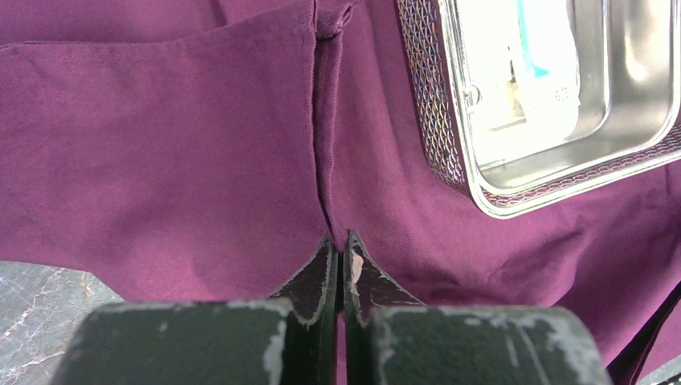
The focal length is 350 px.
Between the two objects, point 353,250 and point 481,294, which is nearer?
point 353,250

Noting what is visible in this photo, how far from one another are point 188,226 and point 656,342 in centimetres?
42.4

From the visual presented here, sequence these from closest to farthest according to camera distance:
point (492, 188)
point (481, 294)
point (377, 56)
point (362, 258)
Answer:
point (362, 258)
point (492, 188)
point (377, 56)
point (481, 294)

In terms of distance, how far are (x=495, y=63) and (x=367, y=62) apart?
84mm

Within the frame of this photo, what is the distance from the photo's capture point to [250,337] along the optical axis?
3.2cm

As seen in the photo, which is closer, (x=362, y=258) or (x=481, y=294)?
(x=362, y=258)

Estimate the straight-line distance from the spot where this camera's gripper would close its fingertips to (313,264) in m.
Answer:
0.047

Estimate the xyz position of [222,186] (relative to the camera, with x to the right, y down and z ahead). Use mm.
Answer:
(-80, -5, 224)

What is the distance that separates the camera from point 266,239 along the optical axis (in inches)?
9.18

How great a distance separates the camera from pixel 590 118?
0.873 feet

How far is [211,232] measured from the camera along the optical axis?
0.749ft

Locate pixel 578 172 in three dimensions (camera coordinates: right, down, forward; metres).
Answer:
(0.149, -0.014, 0.220)

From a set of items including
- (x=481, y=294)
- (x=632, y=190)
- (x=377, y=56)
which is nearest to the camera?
(x=377, y=56)

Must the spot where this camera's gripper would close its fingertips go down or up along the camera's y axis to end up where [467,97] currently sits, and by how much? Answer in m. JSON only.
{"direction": "up", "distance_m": 0.069}

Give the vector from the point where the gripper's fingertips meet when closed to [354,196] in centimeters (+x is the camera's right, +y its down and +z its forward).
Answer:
(0.8, -1.7, 9.6)

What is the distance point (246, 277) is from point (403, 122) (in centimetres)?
15.4

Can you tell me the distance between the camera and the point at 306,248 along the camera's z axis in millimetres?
235

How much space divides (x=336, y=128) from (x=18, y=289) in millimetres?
223

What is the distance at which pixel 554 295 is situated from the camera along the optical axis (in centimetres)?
28.5

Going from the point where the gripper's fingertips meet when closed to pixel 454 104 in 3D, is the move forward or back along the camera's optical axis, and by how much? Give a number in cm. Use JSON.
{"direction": "forward", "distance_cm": 3.1}

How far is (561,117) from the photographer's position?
25.4 centimetres

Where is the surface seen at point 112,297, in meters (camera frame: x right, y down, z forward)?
(-0.153, 0.069, 0.225)

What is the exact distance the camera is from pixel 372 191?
24.4cm

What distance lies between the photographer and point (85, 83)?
0.645 ft

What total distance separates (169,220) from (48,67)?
106mm

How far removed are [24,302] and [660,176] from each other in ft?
1.627

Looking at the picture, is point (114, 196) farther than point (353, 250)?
Yes
